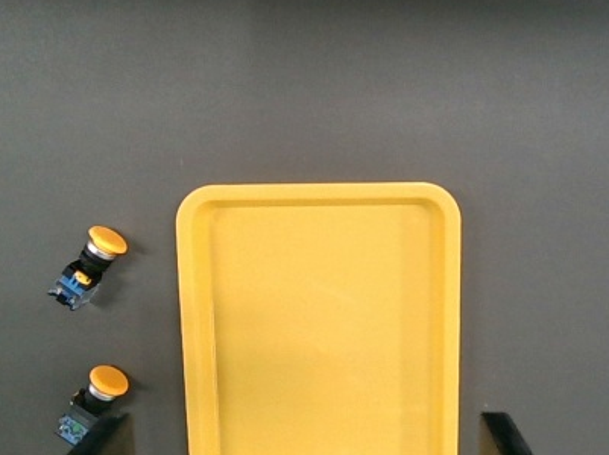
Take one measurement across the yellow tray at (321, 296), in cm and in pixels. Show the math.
Actual span ~ 26.3 cm
Edges: (184, 349), (457, 349)
Span in the image = 457 - 184 = 273 px
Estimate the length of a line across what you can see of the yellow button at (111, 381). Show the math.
Actual span ~ 3.6 cm
Edges: (90, 381), (128, 381)
Span in the image = 128 - 90 = 38 px
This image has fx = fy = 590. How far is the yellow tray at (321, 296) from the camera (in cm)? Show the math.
Depth = focal length * actual span / span in the image = 590 * 26.3 / 273 = 56.8 cm
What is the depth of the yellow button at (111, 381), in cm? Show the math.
Depth = focal length * actual span / span in the image = 590 * 3.6 / 38 = 55.9 cm
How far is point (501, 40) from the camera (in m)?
0.55
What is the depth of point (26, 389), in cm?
60.8
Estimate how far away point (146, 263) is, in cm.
58.7
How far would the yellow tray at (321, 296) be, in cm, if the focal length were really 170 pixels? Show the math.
Depth = focal length * actual span / span in the image = 170 * 26.3 / 273 = 16.4 cm
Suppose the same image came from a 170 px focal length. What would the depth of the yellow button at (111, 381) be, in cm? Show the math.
Depth = focal length * actual span / span in the image = 170 * 3.6 / 38 = 16.1 cm
